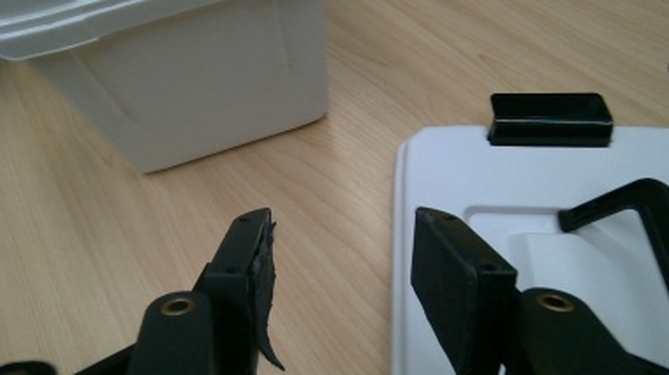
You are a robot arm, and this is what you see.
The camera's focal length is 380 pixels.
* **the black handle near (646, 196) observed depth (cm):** 16.9
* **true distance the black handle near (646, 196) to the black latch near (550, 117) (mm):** 78
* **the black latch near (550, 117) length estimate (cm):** 6.6
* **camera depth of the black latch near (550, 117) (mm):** 228
